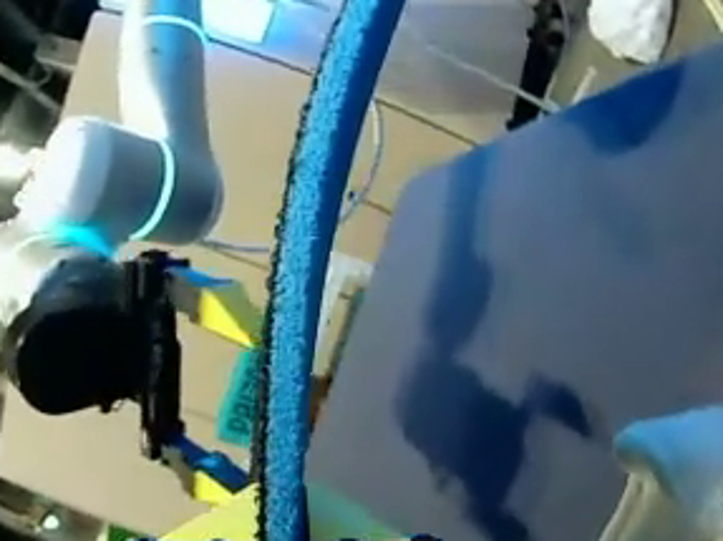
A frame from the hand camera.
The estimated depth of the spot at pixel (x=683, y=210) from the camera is 30.1 cm.
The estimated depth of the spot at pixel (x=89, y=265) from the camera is 35.3 cm.
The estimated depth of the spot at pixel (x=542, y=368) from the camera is 40.0 cm.
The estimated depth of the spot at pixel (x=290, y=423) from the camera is 7.9 cm.
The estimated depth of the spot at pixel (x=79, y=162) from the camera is 39.9 cm.
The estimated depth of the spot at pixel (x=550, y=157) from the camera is 49.6 cm.
